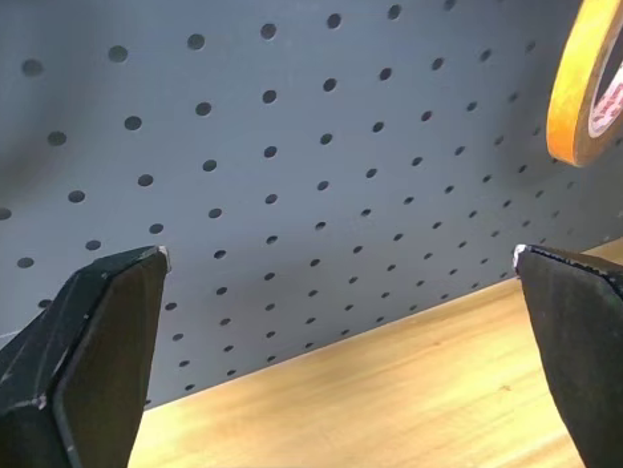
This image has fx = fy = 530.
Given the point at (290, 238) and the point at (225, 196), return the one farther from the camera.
the point at (290, 238)
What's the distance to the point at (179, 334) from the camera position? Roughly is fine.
259 mm
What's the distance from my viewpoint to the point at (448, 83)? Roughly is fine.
226 mm
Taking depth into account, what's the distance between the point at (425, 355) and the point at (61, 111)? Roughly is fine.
242 mm
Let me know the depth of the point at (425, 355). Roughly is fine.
318 mm
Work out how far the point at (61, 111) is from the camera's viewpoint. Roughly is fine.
161 mm
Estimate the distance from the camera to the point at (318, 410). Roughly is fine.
293 mm
